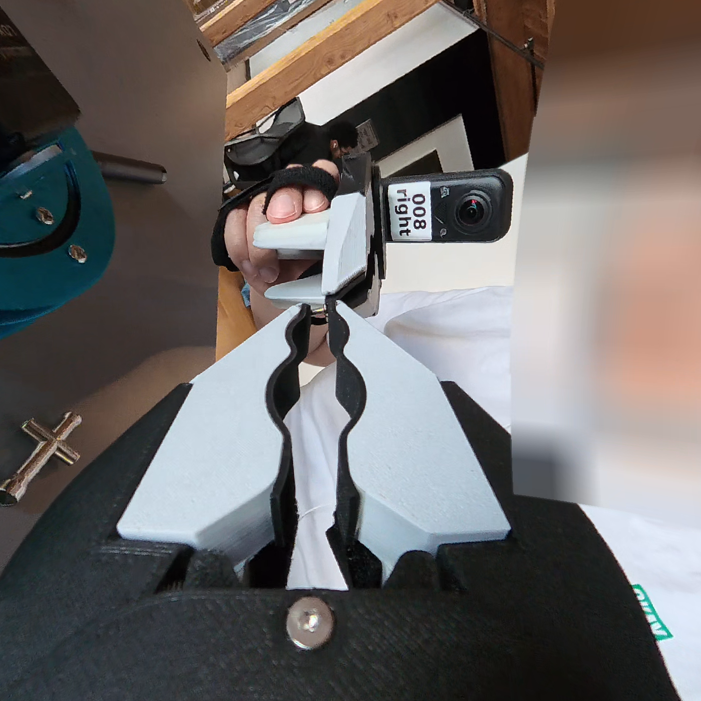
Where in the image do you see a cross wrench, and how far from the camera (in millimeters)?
(43, 454), 158 millimeters

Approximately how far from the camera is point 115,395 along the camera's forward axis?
0.21m

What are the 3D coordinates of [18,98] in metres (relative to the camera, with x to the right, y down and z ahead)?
(-0.085, -0.065, 0.095)

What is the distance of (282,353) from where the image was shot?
10.5 centimetres

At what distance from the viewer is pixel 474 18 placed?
425.6cm

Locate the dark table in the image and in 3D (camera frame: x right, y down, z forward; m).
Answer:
(134, 19), at (-0.253, -0.386, 0.441)

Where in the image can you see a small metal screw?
(318, 315)

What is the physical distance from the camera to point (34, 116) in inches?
3.87

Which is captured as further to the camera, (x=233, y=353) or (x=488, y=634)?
(x=233, y=353)

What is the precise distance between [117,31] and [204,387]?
0.50 metres

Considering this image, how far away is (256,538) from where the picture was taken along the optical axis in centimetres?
7.2

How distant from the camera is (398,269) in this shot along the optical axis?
3.04m

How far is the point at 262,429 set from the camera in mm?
82

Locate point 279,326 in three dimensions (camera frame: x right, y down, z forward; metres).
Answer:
(-0.021, -0.007, 0.116)

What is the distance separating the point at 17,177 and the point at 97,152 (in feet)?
0.70

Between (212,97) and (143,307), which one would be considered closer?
(143,307)

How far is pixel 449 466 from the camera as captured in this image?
0.08 metres

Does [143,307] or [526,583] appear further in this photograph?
[143,307]

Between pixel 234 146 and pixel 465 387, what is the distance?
3.31 m

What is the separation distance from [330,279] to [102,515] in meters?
0.11
